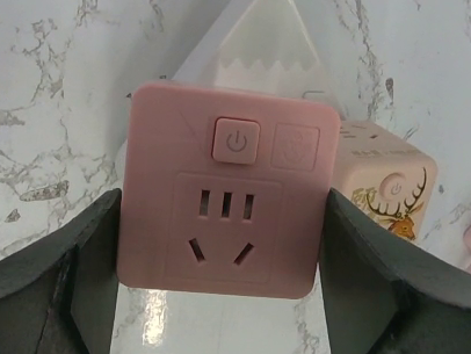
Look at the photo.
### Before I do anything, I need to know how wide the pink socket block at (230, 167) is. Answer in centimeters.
5.7 cm

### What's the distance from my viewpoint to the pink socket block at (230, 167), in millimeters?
126 mm

